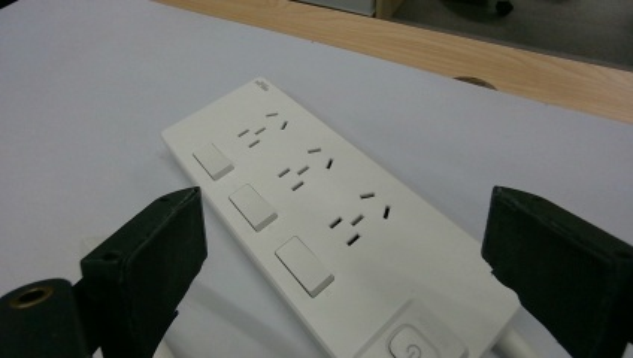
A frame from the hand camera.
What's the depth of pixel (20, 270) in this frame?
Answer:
19.0 centimetres
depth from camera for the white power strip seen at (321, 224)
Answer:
16.4 centimetres
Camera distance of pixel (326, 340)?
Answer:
13.4 centimetres
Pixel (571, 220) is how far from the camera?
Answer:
7.4 centimetres
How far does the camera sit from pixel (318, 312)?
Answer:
14.0 centimetres
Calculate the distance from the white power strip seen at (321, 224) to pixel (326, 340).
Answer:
5.4 centimetres
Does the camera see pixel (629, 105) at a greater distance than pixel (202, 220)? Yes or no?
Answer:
yes
